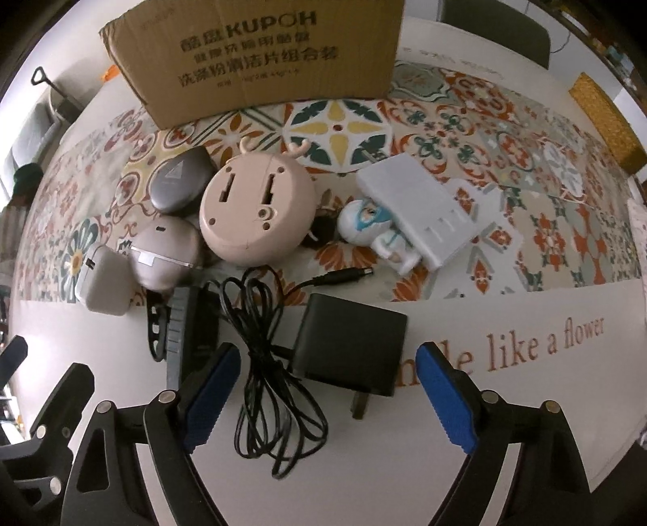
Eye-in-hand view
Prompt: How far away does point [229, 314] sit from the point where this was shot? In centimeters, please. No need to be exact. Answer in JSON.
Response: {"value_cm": 12}

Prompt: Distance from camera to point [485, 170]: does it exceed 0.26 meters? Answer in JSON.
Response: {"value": false}

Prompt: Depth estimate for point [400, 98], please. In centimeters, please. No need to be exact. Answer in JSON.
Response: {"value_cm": 19}

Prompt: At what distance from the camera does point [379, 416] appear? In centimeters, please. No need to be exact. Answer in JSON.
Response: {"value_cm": 13}

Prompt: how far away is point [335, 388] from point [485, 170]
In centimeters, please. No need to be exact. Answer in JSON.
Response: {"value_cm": 20}

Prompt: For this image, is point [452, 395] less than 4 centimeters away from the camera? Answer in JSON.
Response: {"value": false}

